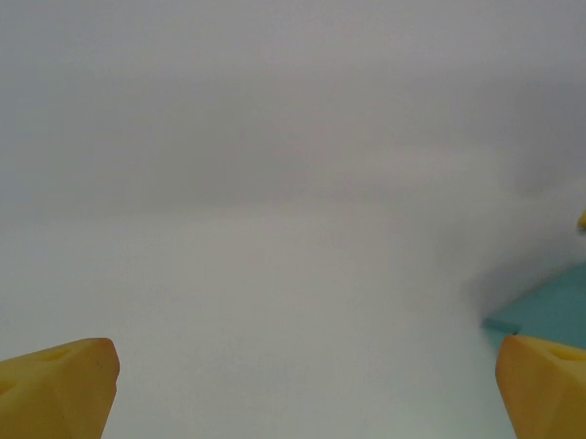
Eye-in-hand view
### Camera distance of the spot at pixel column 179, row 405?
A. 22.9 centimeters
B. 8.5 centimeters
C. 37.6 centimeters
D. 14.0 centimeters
A

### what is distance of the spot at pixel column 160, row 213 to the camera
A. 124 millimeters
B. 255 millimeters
B

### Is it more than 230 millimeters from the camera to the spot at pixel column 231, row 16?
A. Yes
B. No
A

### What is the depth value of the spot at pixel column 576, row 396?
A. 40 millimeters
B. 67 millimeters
B

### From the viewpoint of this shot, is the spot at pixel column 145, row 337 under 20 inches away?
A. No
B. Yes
B

